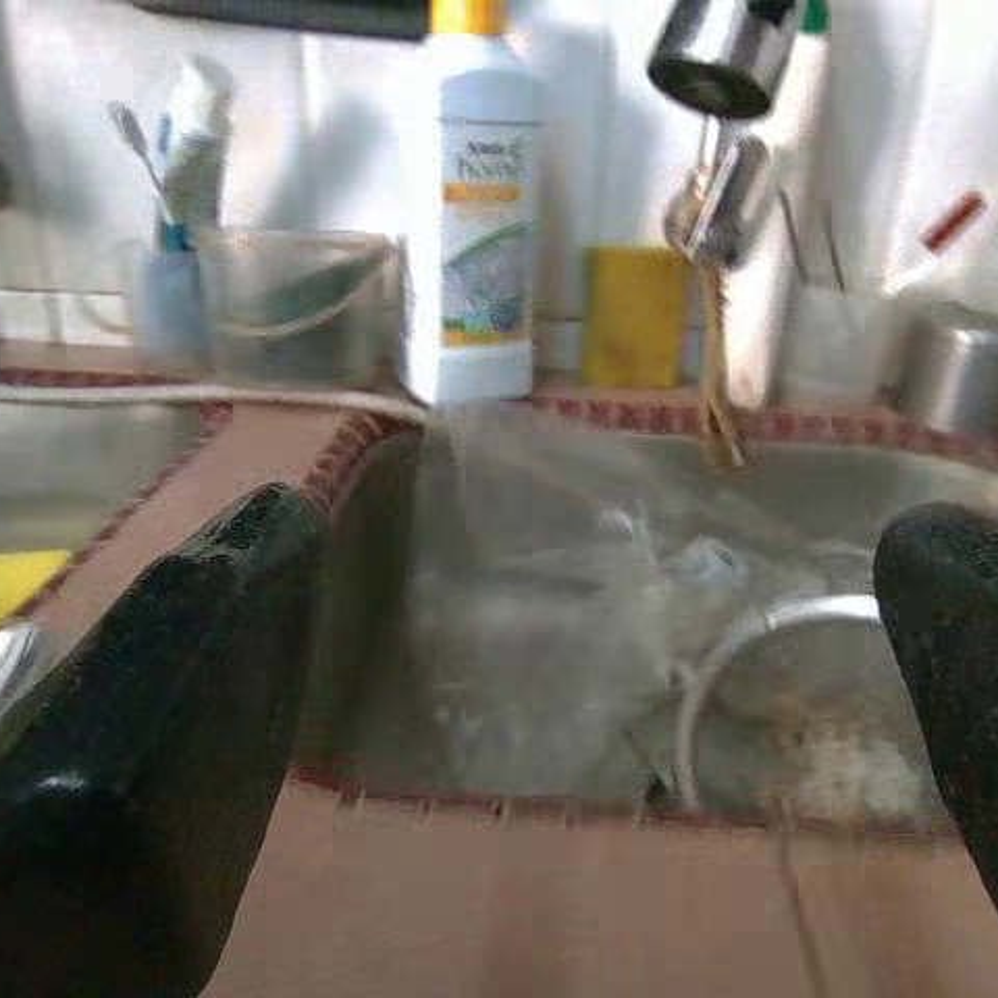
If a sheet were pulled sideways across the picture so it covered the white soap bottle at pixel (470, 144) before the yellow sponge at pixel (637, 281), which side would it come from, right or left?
Left.
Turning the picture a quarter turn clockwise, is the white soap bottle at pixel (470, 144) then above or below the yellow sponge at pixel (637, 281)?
Above.
